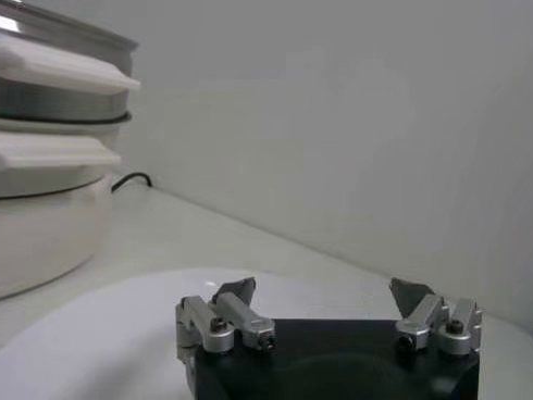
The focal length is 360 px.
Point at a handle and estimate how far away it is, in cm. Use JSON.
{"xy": [10, 58], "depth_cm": 19.7}
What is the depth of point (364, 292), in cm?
46.6
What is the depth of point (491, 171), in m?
0.466
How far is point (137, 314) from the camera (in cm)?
28.5
